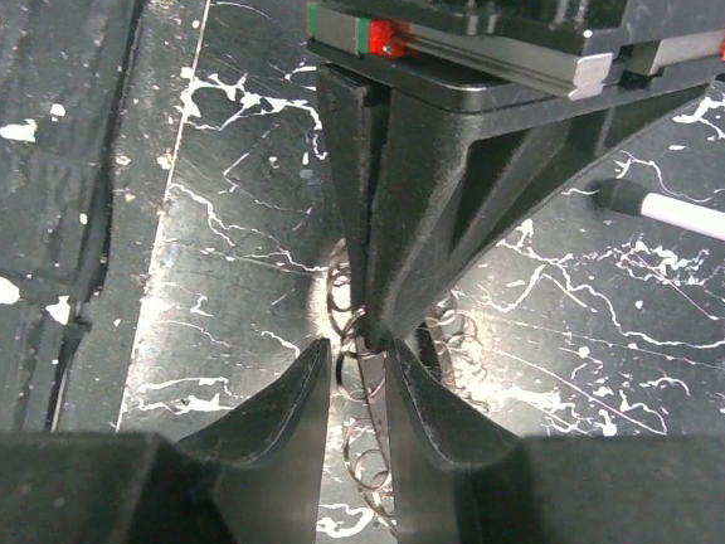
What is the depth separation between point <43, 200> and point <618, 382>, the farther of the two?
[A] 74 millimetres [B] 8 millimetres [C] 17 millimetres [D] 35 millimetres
A
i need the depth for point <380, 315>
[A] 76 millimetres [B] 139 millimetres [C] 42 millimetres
B
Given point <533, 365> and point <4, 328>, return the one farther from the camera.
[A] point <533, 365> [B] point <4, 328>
A
